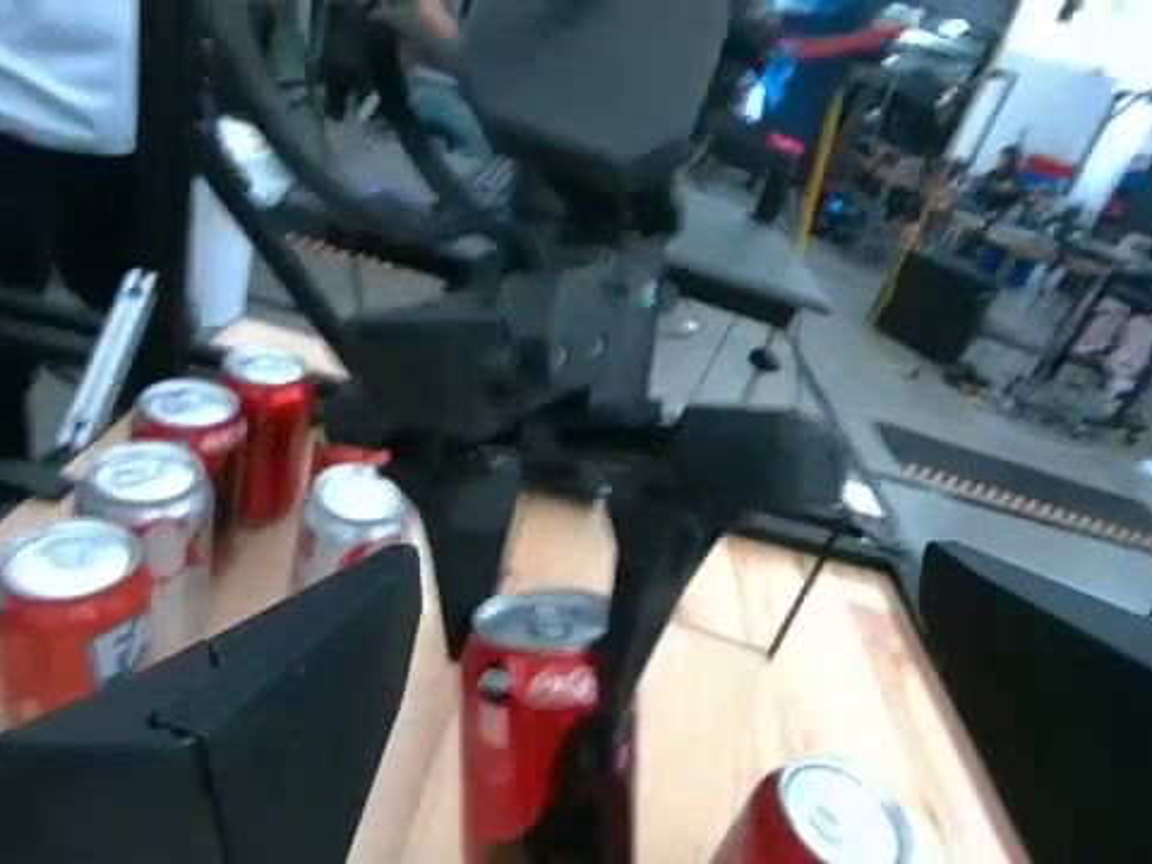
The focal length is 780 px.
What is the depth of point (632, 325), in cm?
25.4
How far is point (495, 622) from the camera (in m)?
0.276
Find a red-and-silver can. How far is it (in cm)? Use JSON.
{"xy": [70, 584], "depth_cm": 34.0}
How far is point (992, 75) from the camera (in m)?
4.663
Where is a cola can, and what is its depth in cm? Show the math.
Location: (817, 817)
Edge pixels: (742, 810), (901, 810)
Span in the image = 901 − 742 = 159 px
Real span ≈ 6.4 cm
Depth = focal length × real span ÷ span in the image = 780 × 6.4 ÷ 159 = 31.4 cm
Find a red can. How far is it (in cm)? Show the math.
Location: (262, 373)
Edge pixels: (264, 349), (284, 513)
Span in the image = √((284 − 264)² + (513 − 349)²) = 165 px
Real span ≈ 12.4 cm
Depth = focal length × real span ÷ span in the image = 780 × 12.4 ÷ 165 = 58.6 cm
